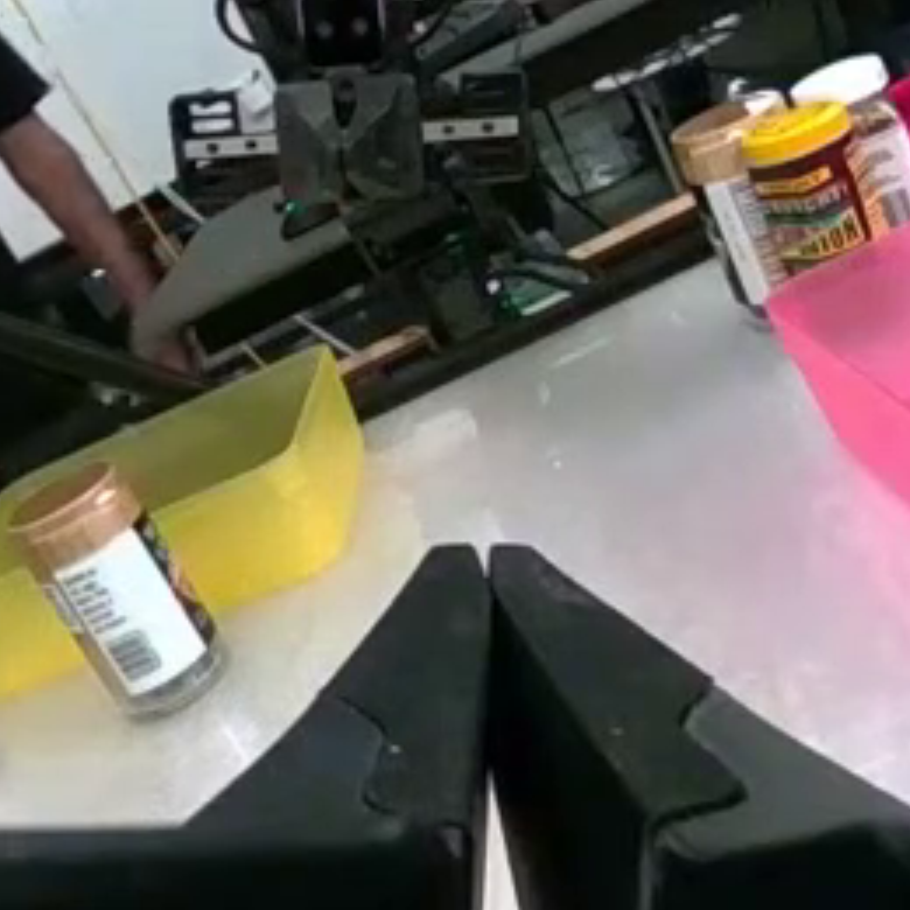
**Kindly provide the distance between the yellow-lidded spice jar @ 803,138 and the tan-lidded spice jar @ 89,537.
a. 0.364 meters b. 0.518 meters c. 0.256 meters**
a

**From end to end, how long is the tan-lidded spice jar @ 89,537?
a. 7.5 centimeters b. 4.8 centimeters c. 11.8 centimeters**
c

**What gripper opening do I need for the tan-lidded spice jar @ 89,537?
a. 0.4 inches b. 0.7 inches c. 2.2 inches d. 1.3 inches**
c

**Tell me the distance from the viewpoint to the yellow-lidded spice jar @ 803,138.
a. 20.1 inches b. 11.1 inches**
a

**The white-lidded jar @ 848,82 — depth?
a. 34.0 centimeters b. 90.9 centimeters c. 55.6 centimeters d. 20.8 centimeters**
c

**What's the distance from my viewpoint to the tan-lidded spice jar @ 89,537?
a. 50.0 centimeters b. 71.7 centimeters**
a

